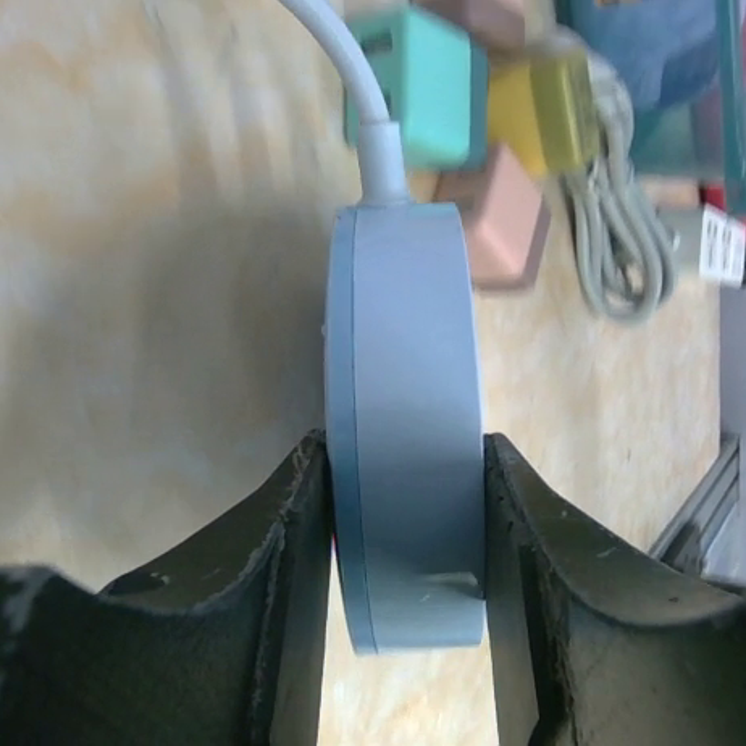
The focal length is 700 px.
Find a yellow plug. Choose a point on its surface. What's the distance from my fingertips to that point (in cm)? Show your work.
Where the fingertips would meet: pixel (408, 449), depth ≈ 14.9 cm
Yellow plug: pixel (541, 115), depth ≈ 25.6 cm
Ahead = object depth − fingertip depth = 25.6 − 14.9 = 10.7 cm
Right of the fingertips ≈ 4.9 cm
Down from the fingertips ≈ -10.9 cm
Distance = √(ahead² + right² + down²) = √(10.7² + 4.9² + (-10.9)²) = 16.0 cm
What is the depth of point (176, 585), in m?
0.071
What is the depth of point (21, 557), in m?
0.142
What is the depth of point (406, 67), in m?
0.203
